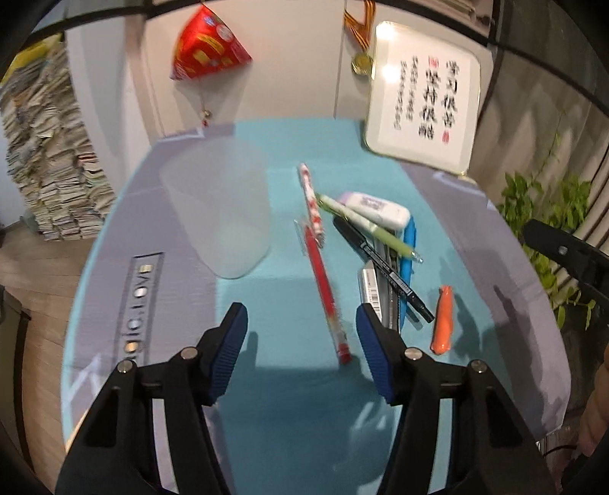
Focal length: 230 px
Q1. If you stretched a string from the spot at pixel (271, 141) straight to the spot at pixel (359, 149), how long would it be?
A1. 141 mm

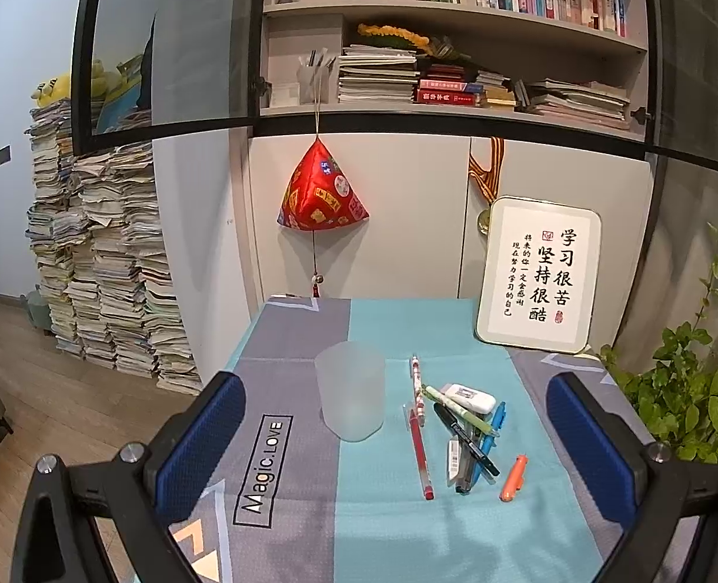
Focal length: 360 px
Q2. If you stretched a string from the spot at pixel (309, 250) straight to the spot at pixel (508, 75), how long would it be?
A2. 765 mm

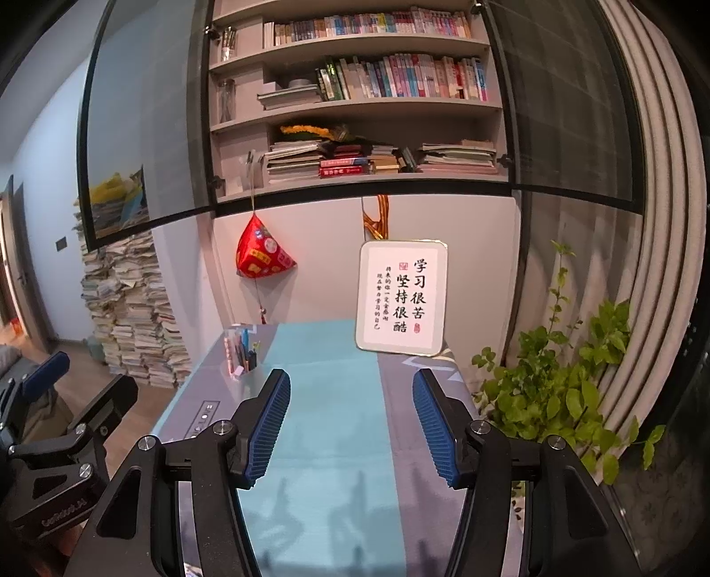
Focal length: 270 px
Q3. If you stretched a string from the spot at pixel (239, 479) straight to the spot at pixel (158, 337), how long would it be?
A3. 1388 mm

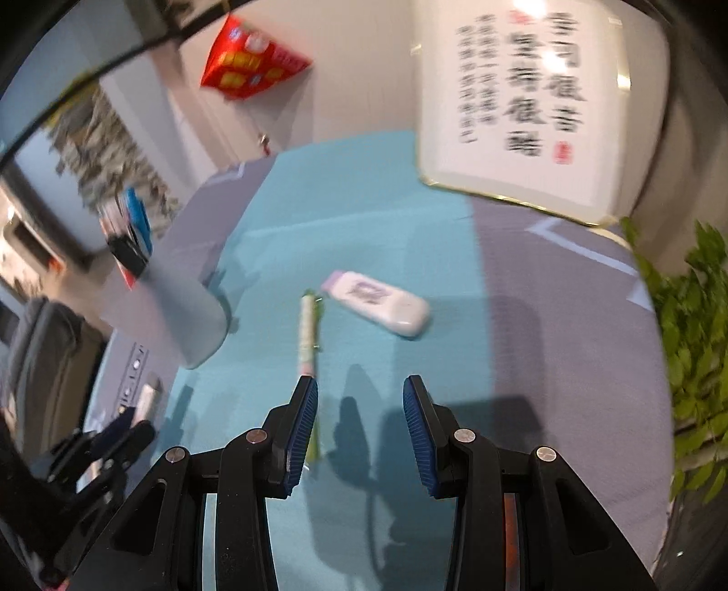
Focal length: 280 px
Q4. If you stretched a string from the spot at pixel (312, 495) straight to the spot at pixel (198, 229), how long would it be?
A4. 346 mm

